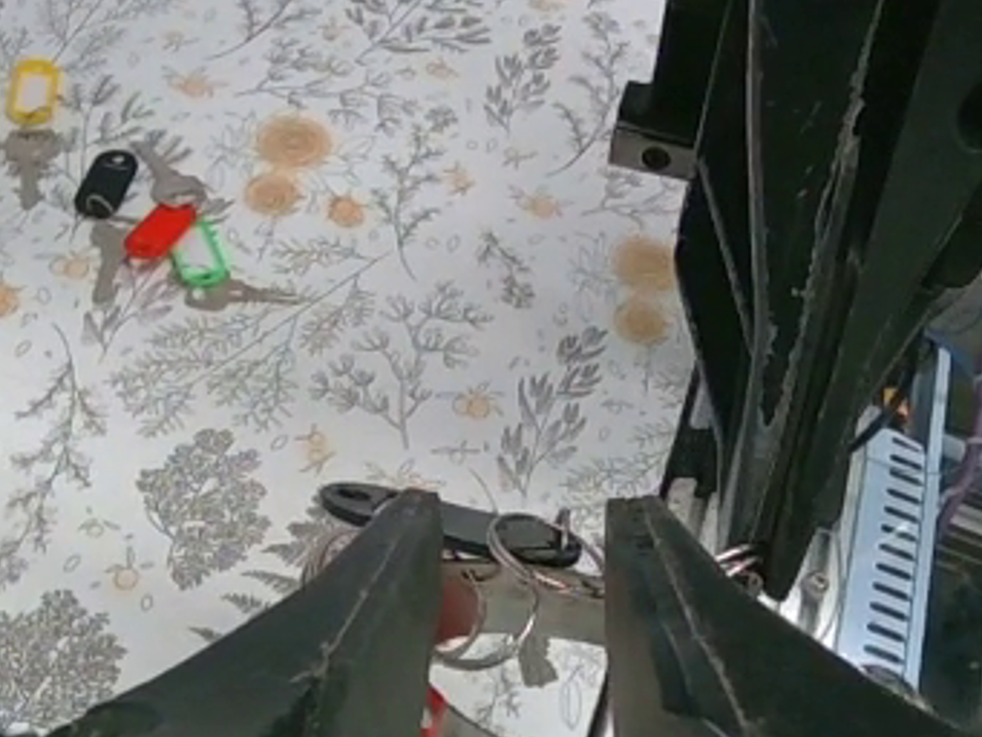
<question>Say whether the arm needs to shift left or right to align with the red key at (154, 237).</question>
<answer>left</answer>
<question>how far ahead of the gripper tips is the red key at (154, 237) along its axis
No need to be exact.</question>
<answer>0.32 m</answer>
